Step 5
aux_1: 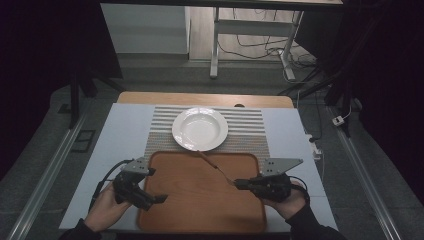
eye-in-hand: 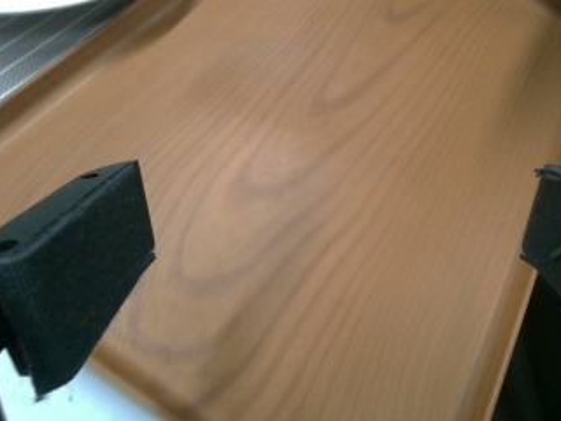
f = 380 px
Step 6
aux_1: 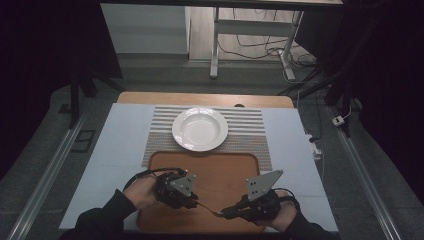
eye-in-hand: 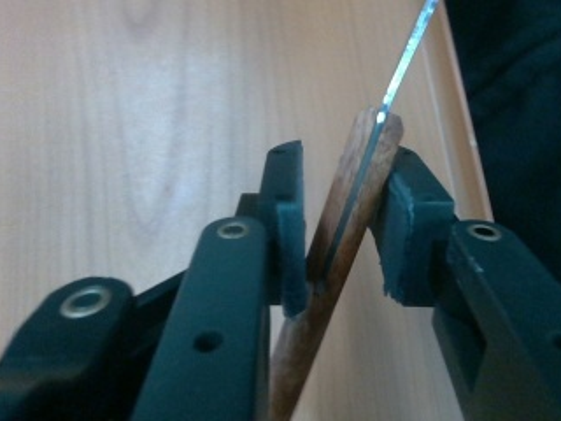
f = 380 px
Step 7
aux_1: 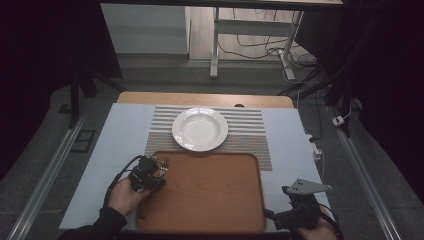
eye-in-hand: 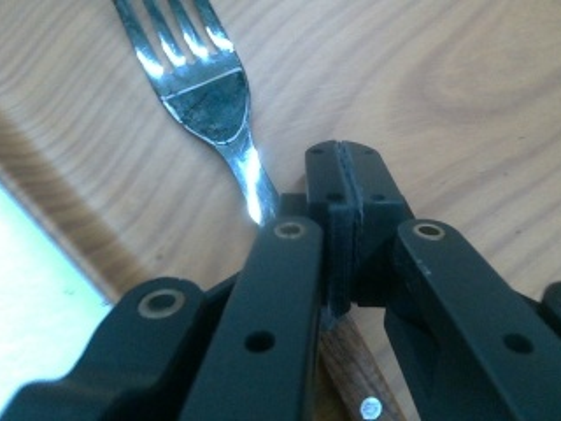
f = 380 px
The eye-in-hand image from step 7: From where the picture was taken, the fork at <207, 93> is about 4.2 inches away.
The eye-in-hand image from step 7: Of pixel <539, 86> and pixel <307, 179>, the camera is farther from pixel <539, 86>.
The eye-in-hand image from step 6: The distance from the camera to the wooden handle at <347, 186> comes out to 3.6 inches.
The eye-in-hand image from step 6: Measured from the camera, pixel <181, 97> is 7.1 inches away.
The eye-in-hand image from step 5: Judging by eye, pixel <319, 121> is 8.6 inches from the camera.
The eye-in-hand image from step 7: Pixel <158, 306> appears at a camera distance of 2.6 inches.
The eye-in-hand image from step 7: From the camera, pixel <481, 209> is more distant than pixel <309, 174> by 0.9 inches.
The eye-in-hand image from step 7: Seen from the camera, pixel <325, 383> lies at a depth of 3.8 inches.
